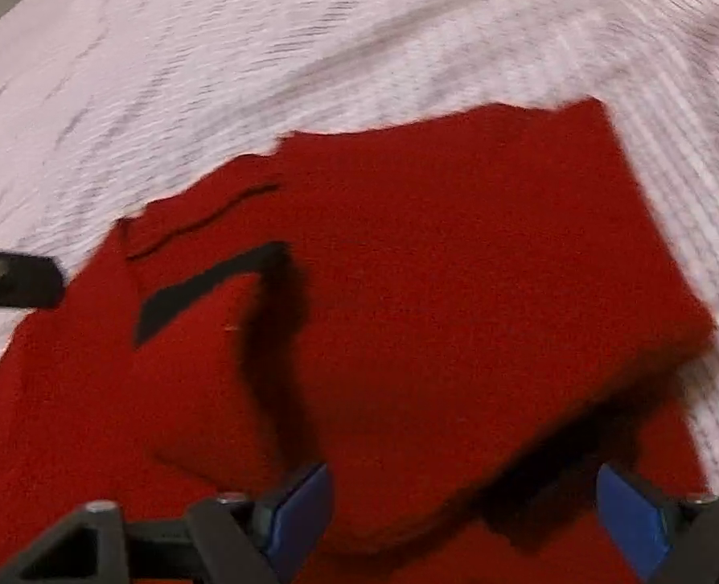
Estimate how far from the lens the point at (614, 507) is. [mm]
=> Approx. 110 mm
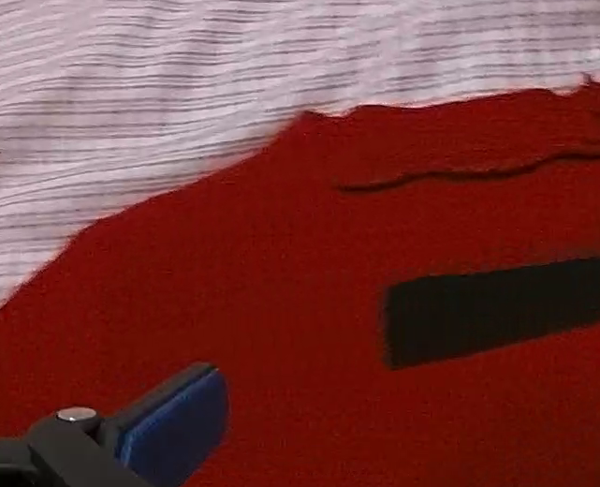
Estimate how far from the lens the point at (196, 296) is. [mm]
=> Approx. 319 mm
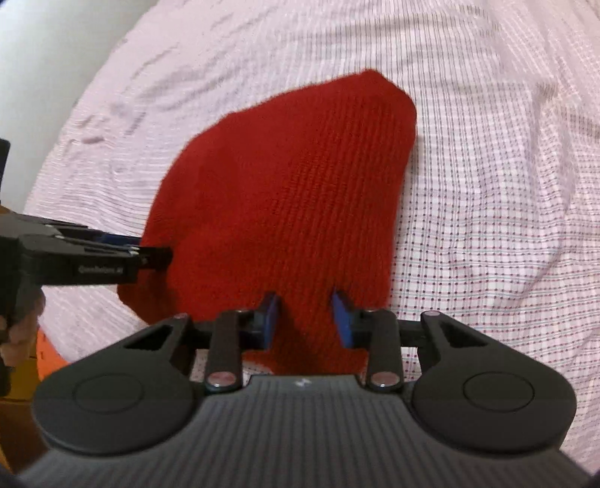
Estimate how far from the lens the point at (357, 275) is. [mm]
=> Approx. 150 mm
